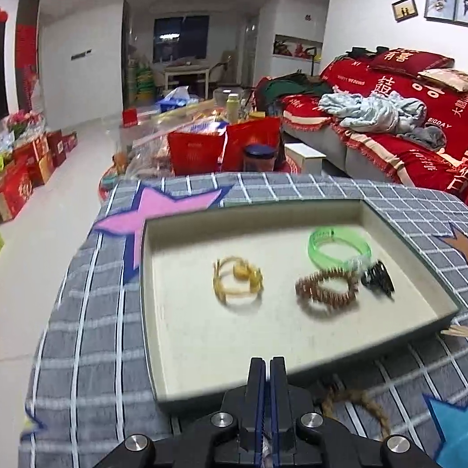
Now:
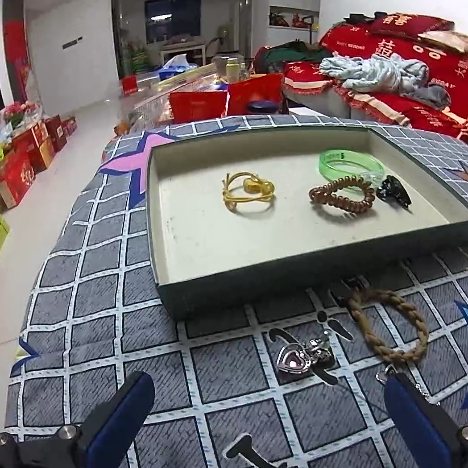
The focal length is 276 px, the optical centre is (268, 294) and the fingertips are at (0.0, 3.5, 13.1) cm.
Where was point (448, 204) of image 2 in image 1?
[431, 290]
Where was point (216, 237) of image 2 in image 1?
[206, 331]
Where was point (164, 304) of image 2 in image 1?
[161, 407]
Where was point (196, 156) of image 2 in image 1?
[189, 228]
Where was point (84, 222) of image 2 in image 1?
[80, 293]
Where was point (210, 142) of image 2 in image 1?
[203, 216]
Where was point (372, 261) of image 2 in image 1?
[349, 361]
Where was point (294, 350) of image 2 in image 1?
[270, 451]
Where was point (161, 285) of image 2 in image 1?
[159, 398]
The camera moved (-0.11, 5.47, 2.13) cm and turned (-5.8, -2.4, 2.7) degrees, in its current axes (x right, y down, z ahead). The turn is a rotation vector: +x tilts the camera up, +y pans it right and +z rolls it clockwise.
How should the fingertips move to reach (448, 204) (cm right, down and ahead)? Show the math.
Match in image 1: (431, 290)
Lens distortion: too large to triangulate
Depth by eye: about 23.9 cm
Right of the camera: about 19.4 cm
Down from the camera: about -9.7 cm
Offset = (right, down, depth) - fingertips = (19.4, -9.7, 23.9) - (0.0, 3.5, 13.1) = (19.4, -13.2, 10.8) cm
If I closed now, would that point be between the fingertips? no
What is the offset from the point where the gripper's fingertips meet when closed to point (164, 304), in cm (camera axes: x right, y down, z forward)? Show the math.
Match in image 1: (161, 407)
Lens distortion: too large to triangulate
Depth by eye: about 14.8 cm
Right of the camera: about -5.8 cm
Down from the camera: about 0.5 cm
Offset = (right, down, depth) - fingertips = (-5.8, 0.5, 14.8) - (0.0, 3.5, 13.1) = (-5.8, -3.0, 1.7) cm
If I closed now, would that point be between the fingertips? no
